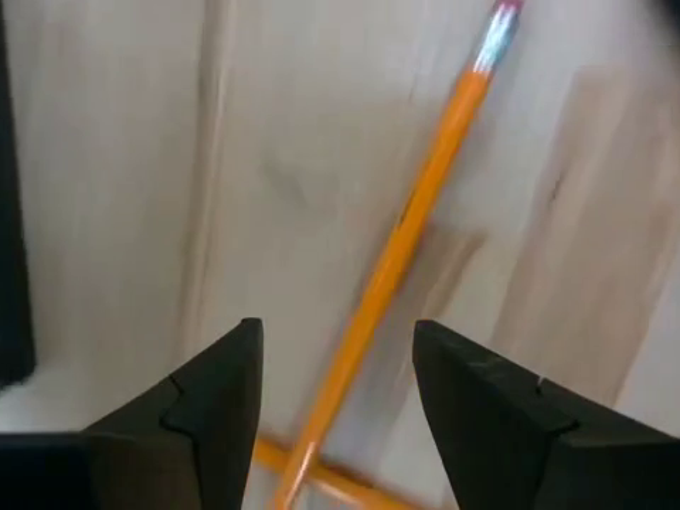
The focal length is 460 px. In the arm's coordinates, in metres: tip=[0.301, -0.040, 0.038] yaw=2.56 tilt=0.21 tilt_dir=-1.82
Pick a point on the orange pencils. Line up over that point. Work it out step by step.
Orange pencils: at (410, 242)
Where the gripper would land: (338, 300)
Error right in the image ≈ 0.021 m
Error up in the image ≈ 0.019 m
Image right, in the arm's axes = (cos(yaw), sin(yaw)) = (cos(2.56), sin(2.56)) = (-0.836, 0.549)
Image up, in the arm's axes = (-sin(yaw), cos(yaw)) = (-0.549, -0.836)
Move = error right · image right + error up · image up = 0.021 · (-0.836, 0.549) + 0.019 · (-0.549, -0.836) = (-0.028, -0.004) m
New position = tip + move = (0.301, -0.040) + (-0.028, -0.004) = (0.273, -0.044) m
Distance to move = √((-0.028)² + (-0.004)²) = 0.028 m
Lined up before the move (within 0.02 m)? 0.028 ≥ 0.02, so no
